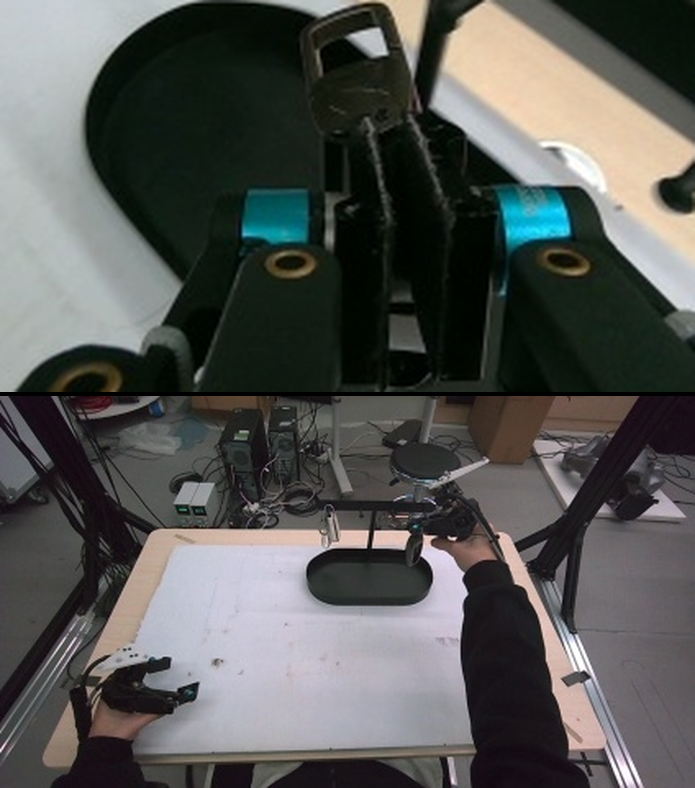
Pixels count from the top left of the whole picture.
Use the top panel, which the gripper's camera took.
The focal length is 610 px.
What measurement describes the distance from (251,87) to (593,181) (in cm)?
20.7

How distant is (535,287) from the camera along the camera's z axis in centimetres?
6.9

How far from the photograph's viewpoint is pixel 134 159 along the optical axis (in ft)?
1.071

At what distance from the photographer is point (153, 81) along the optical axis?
34.8 centimetres

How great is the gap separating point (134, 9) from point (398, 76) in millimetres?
318

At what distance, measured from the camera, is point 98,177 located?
0.301m

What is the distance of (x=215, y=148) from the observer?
332 millimetres

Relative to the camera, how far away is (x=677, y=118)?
3.623 ft

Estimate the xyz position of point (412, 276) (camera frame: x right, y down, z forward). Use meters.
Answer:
(0.010, 0.012, 0.092)

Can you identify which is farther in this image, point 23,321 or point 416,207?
point 23,321

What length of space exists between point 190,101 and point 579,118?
0.237 m

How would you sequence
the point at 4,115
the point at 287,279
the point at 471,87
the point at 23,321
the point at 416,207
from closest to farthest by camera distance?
the point at 287,279
the point at 416,207
the point at 23,321
the point at 4,115
the point at 471,87

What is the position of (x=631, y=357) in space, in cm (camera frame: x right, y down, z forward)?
(2.7, 1.5, 5.9)

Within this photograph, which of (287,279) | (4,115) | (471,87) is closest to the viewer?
(287,279)

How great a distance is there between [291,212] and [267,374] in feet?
0.112

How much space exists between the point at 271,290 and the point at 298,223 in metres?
0.020

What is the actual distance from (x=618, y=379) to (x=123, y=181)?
301 millimetres

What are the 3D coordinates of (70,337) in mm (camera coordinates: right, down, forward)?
(-132, 67, 287)

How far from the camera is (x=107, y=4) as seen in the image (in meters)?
0.374

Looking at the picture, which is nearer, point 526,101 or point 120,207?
point 120,207

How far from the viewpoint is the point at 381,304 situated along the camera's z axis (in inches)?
3.32

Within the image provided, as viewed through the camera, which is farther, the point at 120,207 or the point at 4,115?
the point at 4,115

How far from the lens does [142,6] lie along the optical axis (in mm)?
374
